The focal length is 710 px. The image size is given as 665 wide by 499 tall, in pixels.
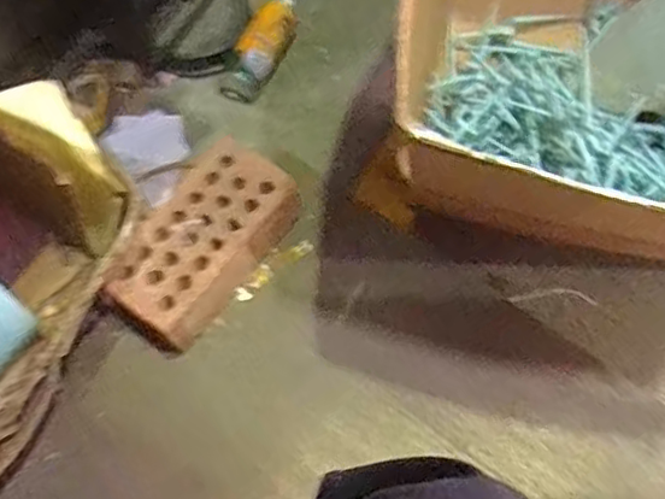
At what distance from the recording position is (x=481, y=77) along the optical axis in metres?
0.941

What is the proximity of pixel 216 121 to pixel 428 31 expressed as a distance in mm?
355

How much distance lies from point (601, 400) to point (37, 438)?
64.0 centimetres

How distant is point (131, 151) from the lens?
1096mm

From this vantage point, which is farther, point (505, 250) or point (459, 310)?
point (505, 250)

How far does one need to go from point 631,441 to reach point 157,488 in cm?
53.1

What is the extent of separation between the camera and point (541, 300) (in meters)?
0.980

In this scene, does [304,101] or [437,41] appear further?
[304,101]

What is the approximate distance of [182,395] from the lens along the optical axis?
82.9cm

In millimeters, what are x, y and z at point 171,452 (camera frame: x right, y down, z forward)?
(-184, 232, 809)

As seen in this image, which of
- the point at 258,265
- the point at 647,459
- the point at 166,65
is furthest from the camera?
the point at 166,65

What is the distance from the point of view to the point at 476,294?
86.4cm

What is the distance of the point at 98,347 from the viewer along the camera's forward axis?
84.5 centimetres

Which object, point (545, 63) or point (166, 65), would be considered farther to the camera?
point (166, 65)

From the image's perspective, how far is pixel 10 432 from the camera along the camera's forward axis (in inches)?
26.95

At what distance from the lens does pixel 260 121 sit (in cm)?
112.7

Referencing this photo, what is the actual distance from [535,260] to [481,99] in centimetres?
23.7

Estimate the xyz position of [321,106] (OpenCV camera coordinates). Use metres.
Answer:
(-0.019, -0.232, 1.150)

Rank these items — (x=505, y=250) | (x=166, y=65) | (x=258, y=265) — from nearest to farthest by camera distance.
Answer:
(x=258, y=265) → (x=505, y=250) → (x=166, y=65)

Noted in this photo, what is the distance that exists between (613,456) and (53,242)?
696mm

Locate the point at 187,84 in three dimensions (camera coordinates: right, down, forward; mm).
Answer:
(-233, -264, 1136)

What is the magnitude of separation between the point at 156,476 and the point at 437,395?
33.2cm

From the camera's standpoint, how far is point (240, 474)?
80.0 cm
